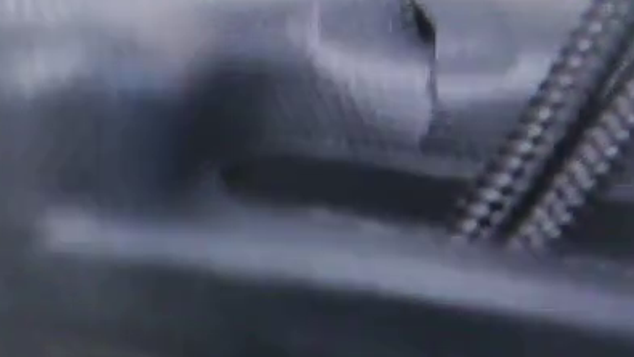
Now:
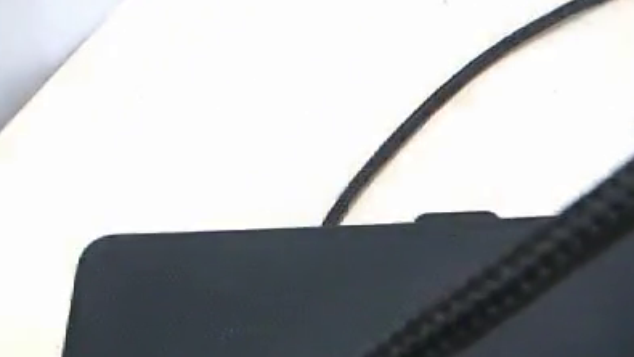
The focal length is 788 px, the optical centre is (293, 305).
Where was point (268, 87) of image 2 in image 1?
out of view
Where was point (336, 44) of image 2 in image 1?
out of view
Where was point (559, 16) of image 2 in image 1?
out of view
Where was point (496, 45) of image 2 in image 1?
out of view
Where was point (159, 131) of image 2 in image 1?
out of view
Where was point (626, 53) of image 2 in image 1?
out of view
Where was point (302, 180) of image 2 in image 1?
out of view
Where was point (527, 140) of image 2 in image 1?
out of view
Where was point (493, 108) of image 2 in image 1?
out of view
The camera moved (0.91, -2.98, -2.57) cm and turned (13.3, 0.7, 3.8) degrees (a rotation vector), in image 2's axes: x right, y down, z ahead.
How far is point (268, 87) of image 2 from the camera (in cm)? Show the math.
Same point in image 1: out of view, so can't triangulate
Estimated depth ≈ 40.2 cm
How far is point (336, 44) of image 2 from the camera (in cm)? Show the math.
Same point in image 1: out of view, so can't triangulate
Estimated depth ≈ 41.1 cm
